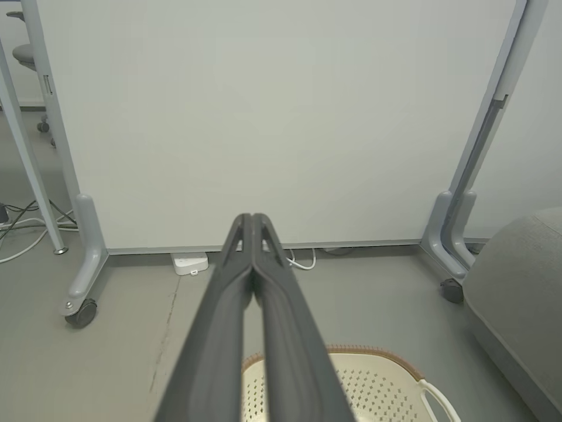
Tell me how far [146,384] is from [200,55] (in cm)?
65.5

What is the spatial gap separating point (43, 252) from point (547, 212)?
4.118 ft

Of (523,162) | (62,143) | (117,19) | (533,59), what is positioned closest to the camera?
(117,19)

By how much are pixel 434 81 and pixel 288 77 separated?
338 mm

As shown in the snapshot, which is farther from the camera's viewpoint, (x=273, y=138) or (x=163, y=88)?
(x=273, y=138)

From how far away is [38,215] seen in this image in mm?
958

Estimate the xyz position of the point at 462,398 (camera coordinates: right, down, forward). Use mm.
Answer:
(353, 365, 572)

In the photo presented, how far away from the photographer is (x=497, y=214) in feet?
2.960

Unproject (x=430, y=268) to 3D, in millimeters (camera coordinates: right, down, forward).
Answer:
(456, 175, 907)

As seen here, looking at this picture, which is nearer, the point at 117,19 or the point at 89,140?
the point at 117,19

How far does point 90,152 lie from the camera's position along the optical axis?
604 mm

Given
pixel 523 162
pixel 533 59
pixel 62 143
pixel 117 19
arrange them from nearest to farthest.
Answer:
pixel 117 19 < pixel 62 143 < pixel 533 59 < pixel 523 162

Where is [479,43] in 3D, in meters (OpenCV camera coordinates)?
(0.439, -0.369, 0.631)

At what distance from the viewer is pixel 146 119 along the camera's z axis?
0.590 m

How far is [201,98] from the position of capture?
0.589m

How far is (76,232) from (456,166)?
117.9 cm

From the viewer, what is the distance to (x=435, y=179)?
0.797 m

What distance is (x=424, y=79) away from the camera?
651 millimetres

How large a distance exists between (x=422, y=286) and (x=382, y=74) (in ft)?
1.905

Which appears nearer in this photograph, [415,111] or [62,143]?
[62,143]

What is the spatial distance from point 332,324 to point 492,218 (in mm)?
617

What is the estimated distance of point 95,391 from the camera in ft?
1.671

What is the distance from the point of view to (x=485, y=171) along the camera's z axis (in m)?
0.812
